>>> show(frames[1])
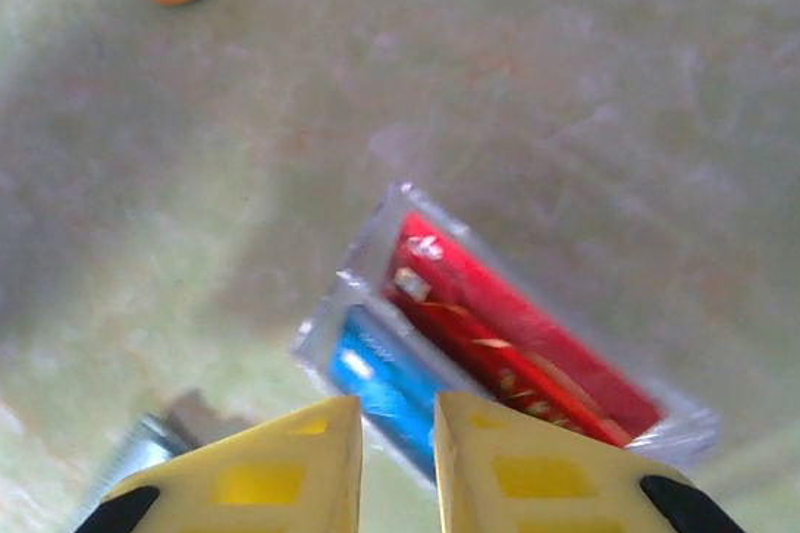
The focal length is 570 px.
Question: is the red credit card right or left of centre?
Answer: right

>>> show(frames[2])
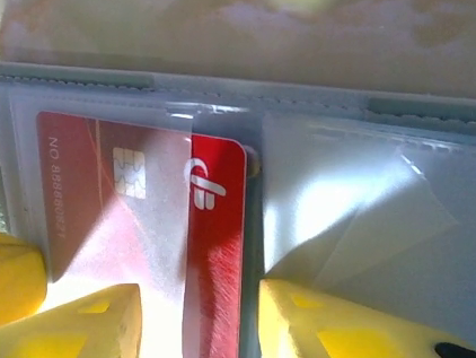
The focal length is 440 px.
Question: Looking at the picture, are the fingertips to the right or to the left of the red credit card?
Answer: right

